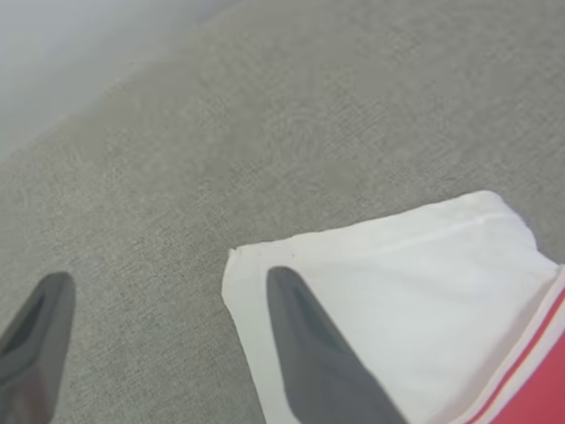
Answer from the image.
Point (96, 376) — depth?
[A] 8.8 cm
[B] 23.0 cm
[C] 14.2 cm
[B]
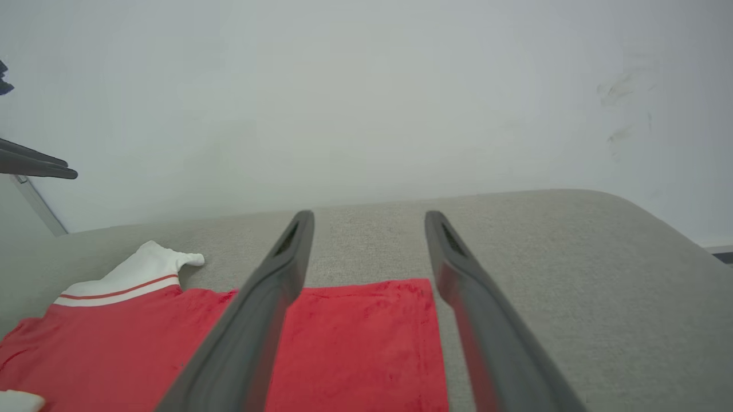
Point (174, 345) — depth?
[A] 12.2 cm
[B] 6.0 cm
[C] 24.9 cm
[C]
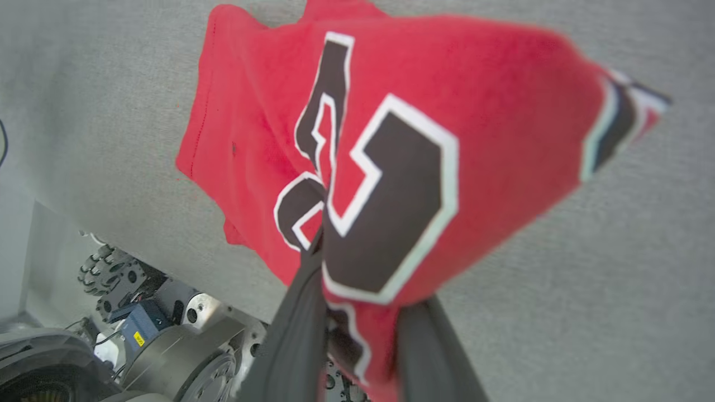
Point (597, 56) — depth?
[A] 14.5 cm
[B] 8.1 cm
[A]
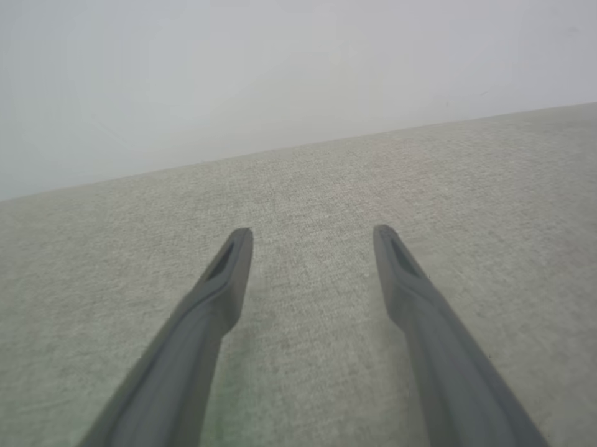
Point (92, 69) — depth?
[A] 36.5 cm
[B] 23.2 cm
[A]
